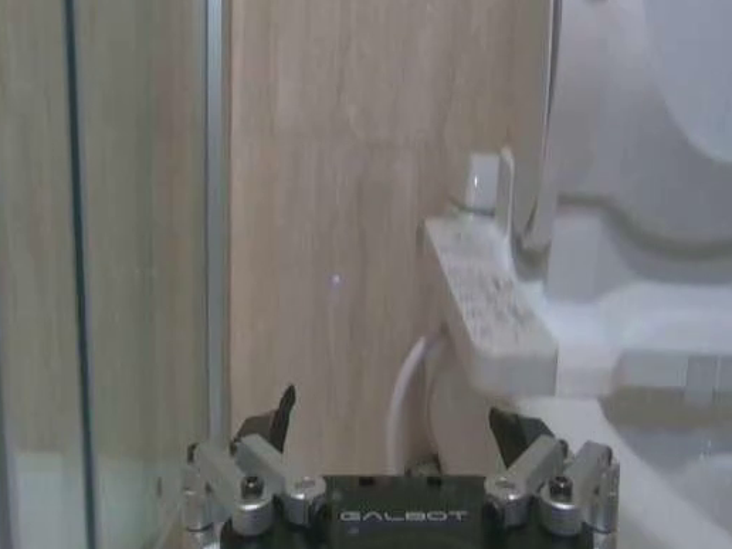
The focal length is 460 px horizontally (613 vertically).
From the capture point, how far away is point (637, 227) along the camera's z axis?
470 mm

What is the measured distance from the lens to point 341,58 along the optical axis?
2.544ft

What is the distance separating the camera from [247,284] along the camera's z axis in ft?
2.605

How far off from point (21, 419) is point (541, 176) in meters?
0.488

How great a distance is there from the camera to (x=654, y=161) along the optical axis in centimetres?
44.9

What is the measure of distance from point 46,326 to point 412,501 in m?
0.381

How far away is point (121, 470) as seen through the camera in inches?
20.76

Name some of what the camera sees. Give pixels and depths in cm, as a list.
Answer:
- panel [492,315]: 36.5 cm

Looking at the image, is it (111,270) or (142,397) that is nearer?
(111,270)

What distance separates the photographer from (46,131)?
0.378m

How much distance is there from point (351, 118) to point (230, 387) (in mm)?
407

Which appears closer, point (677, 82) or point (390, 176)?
point (677, 82)

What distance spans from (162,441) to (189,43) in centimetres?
43.4

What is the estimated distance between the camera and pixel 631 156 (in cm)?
44.9

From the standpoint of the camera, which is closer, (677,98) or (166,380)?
(677,98)

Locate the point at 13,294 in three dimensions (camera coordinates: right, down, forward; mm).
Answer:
(-275, 12, 361)

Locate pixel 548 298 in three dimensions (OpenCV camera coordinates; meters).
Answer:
(0.189, 0.019, 0.476)

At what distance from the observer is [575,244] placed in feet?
1.547
